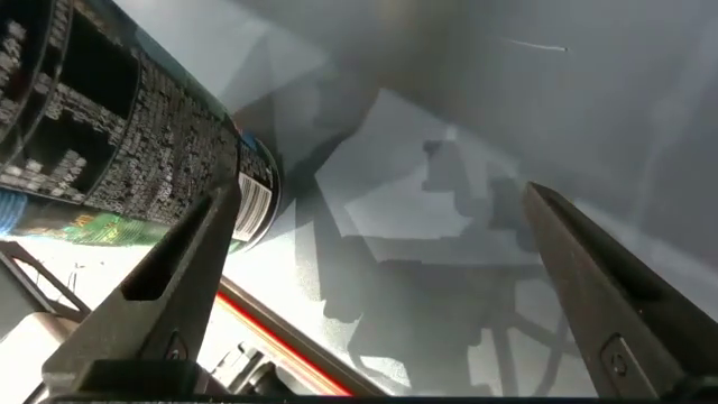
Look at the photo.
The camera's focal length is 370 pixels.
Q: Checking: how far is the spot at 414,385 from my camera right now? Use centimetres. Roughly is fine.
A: It's 15 centimetres away.
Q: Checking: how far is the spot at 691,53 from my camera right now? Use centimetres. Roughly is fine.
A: It's 17 centimetres away.
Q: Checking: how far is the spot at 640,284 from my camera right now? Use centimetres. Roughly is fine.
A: It's 8 centimetres away.
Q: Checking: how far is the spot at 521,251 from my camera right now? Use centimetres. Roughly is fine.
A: It's 16 centimetres away.
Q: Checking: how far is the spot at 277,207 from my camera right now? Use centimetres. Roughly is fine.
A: It's 18 centimetres away.
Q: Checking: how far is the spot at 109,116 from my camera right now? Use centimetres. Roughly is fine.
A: It's 9 centimetres away.
